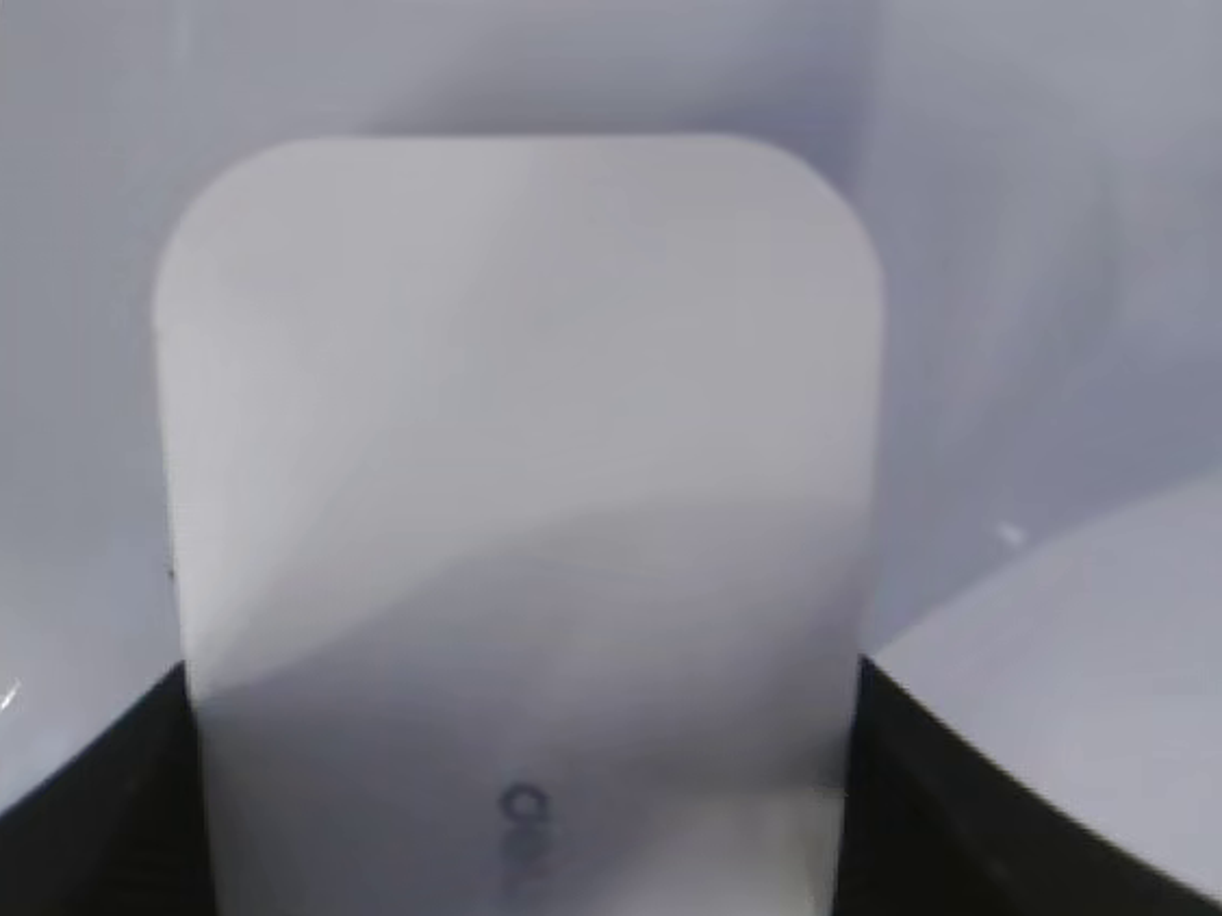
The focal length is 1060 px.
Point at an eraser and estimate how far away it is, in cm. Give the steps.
Position in the image: (517, 435)
Opposite edges: (176, 589), (867, 589)
Span in the image = 867 - 176 = 691 px
Actual span ≈ 6.3 cm
Depth = focal length · actual span / span in the image = 1060 · 6.3 / 691 = 9.7 cm
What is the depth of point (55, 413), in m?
0.124
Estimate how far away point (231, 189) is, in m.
0.088
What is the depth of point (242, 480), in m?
0.095
